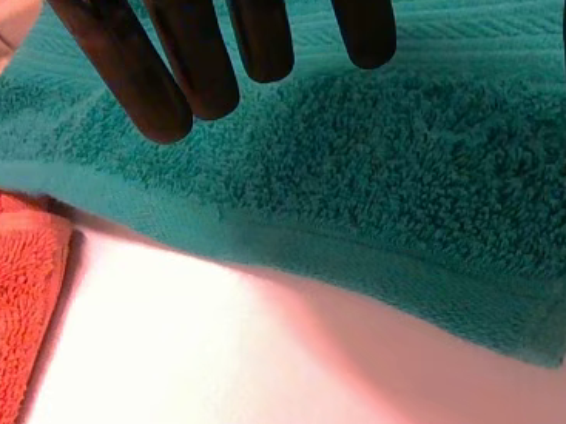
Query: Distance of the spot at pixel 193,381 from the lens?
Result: 17.1 centimeters
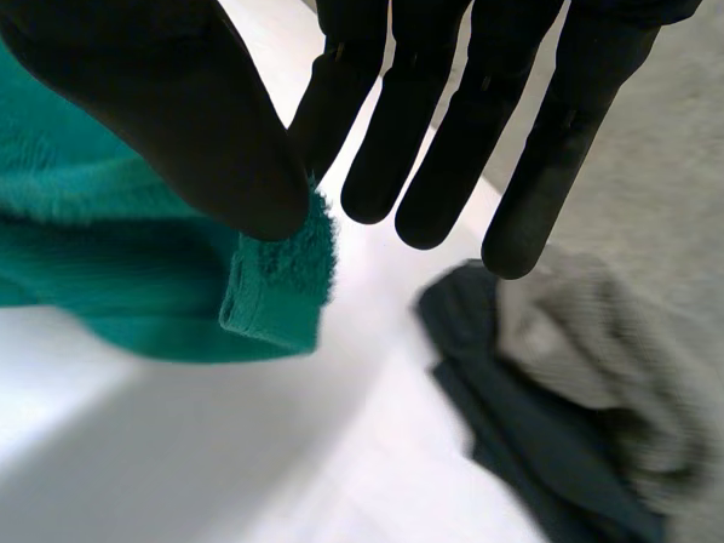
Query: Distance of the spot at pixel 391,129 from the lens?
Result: 13.3 centimeters
